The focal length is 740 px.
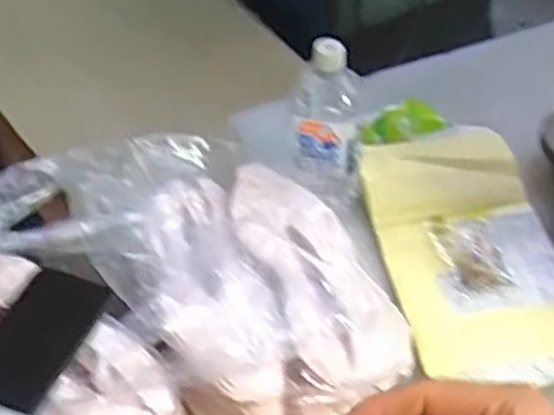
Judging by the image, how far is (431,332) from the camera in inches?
30.36

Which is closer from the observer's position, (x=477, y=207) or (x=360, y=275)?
(x=360, y=275)

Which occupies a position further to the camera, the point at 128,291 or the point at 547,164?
the point at 547,164

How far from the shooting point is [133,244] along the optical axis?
29.00 inches

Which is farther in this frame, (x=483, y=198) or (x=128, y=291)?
(x=483, y=198)

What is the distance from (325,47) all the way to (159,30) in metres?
1.089

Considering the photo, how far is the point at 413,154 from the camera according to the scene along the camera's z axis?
0.917m

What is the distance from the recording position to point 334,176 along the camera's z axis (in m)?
0.857

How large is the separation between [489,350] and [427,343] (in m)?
0.065

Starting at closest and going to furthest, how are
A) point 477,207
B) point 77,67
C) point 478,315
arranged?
point 478,315 → point 477,207 → point 77,67

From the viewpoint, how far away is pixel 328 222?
76.6 cm

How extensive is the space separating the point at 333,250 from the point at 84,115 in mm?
1254

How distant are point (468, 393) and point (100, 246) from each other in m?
0.518

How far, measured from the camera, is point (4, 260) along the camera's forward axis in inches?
27.33

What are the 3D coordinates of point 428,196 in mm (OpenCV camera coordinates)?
(183, -13, 886)

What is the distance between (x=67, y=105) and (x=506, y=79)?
114.1cm

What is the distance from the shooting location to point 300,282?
2.276 feet

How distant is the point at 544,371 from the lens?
72.3cm

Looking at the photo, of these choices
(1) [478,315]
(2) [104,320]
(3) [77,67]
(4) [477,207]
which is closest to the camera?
(2) [104,320]

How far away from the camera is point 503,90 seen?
1046mm

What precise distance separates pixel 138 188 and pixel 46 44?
116.6 centimetres

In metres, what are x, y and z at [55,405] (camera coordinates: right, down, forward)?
(-0.176, 0.162, 0.629)

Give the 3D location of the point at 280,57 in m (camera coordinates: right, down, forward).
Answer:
(0.016, -0.328, 1.734)
